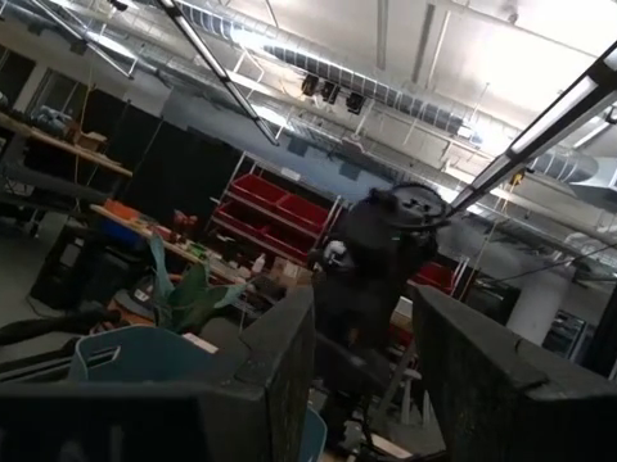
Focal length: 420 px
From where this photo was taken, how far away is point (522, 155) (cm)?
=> Approx. 269.2 centimetres.
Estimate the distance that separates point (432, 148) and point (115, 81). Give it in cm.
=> Approx. 370.4 centimetres.
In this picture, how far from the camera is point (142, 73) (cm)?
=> Approx. 495.8 centimetres.
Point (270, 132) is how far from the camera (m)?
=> Approx. 4.935 metres.
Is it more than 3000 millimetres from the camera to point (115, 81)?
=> Yes.
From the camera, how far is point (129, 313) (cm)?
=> Approx. 207.3 centimetres.
